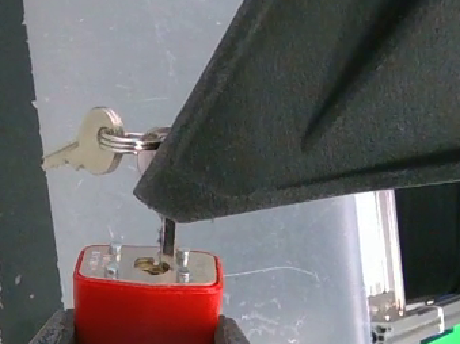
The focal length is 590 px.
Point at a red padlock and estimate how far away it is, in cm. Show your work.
Position in the image: (148, 295)
Edges: (75, 316), (217, 321)
Apparent size = √((217 − 75)² + (321 − 316)²) = 142 px
True size ≈ 3.2 cm
Distance = focal length × true size / apparent size = 590 × 3.2 / 142 = 13.3 cm
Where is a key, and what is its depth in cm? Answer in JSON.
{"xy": [80, 155], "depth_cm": 12.9}
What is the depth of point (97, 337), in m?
0.132
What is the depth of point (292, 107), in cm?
10.5
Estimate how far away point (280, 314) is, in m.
0.570
